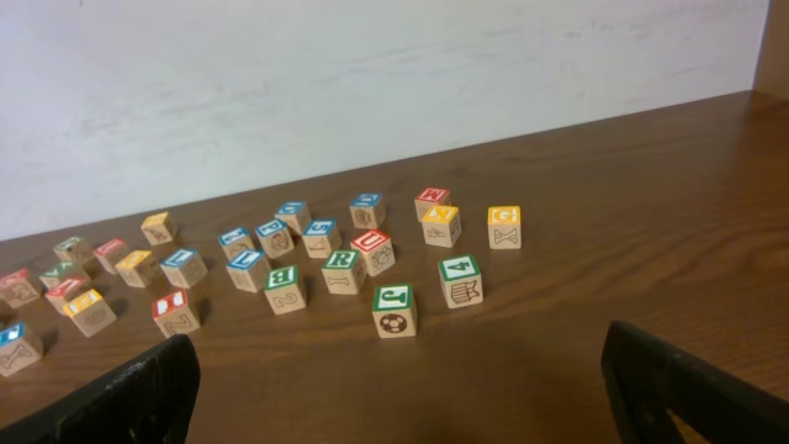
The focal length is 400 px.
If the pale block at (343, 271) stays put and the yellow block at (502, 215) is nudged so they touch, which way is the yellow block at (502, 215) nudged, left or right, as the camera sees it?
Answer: left
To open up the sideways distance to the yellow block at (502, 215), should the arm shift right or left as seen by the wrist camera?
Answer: left
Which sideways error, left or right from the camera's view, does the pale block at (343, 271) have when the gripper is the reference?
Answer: left
